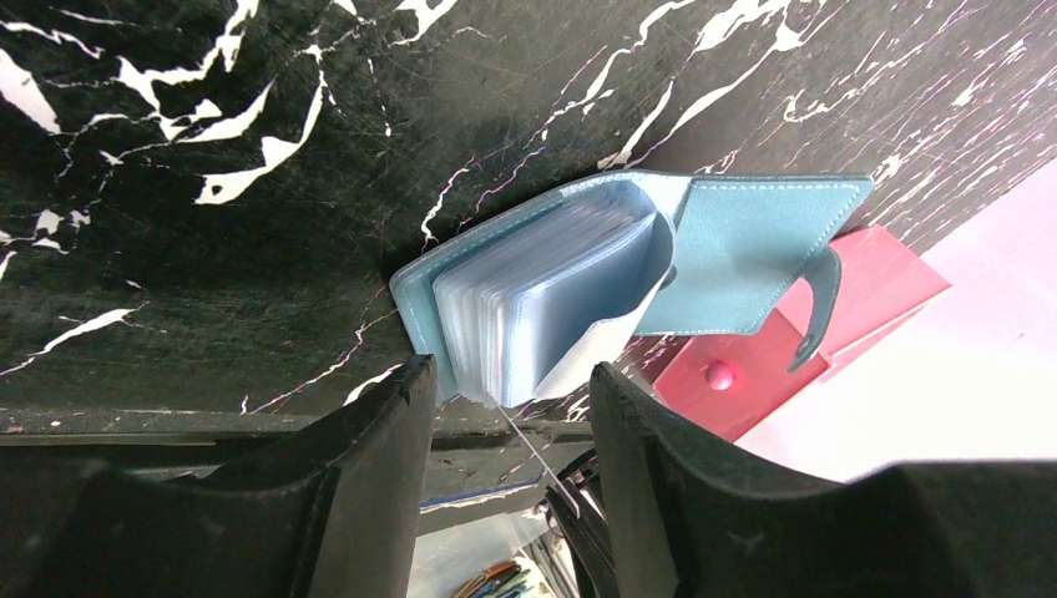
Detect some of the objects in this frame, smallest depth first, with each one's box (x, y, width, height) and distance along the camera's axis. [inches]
1. light blue card holder: [390, 171, 481, 235]; 7.8 in
2. red box: [653, 227, 297, 214]; 14.6 in

